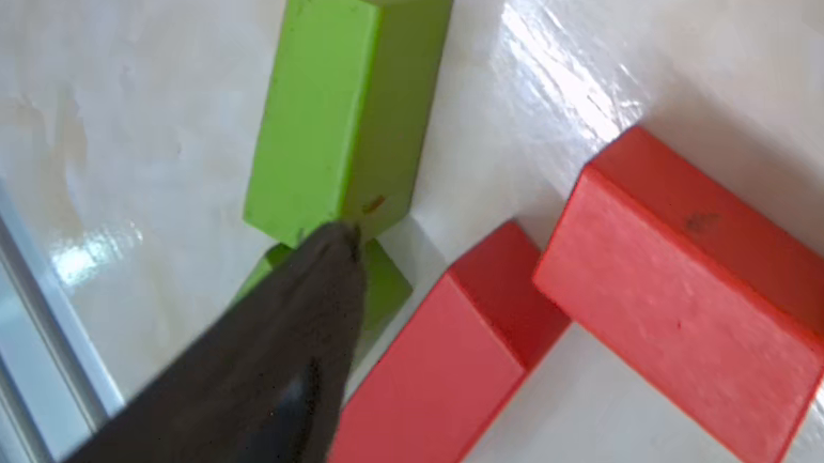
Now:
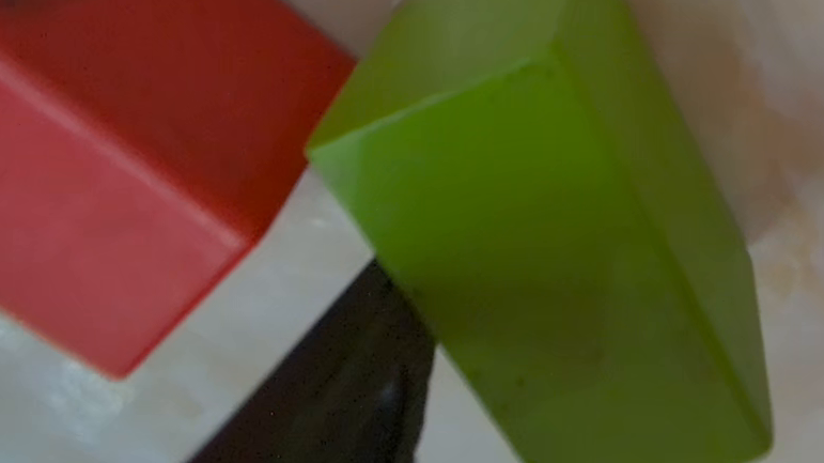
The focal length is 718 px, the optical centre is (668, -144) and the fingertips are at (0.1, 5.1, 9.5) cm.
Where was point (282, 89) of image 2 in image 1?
[809, 278]
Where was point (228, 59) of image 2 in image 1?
[779, 264]
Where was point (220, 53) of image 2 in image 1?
[775, 261]
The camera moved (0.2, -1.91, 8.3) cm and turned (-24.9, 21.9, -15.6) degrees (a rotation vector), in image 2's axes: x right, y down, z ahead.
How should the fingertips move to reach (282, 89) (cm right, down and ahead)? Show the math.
In image 1: (809, 278)
Lens distortion: small
With the camera's turn undone = (809, 278) rotated by (24.9, -21.9, 15.6) degrees = (464, -86)
Disparity in x = 464 - 282 = 182 px
Pixels from centre = 464 - 668 = -204 px
Depth = (focal length · move right - pixels from centre · move ahead) / disparity = (718 · 0.2 - (-204) · 8.3) / 182 = (143.6 - (-1693.2)) / 182 = 1836.8 / 182 = 10.1 cm
Right of the camera ≈ -5.4 cm
Down from the camera ≈ 3.1 cm
Offset = (right, down, depth) - fingertips = (-5.4, 3.1, 10.1) - (0.1, 5.1, 9.5) = (-5.5, -2.0, 0.6) cm
Between the fingers? no
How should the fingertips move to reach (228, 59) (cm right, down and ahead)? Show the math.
In image 1: (779, 264)
Lens distortion: small
With the camera's turn undone = (779, 264) rotated by (24.9, -21.9, 15.6) degrees = (439, -100)
Disparity in x = 439 - 228 = 211 px
Pixels from centre = 439 - 668 = -229 px
Depth = (focal length · move right - pixels from centre · move ahead) / disparity = (718 · 0.2 - (-229) · 8.3) / 211 = (143.6 - (-1900.7)) / 211 = 2044.3 / 211 = 9.7 cm
Right of the camera = (x - centre x) · depth / focal length = (228 - 668) · 9.7 / 718 = -5.9 cm
Down from the camera = (y - centre y) · depth / focal length = (59 - (-144)) · 9.7 / 718 = 2.7 cm
Offset = (right, down, depth) - fingertips = (-5.9, 2.7, 9.7) - (0.1, 5.1, 9.5) = (-6.0, -2.4, 0.2) cm
Between the fingers? no
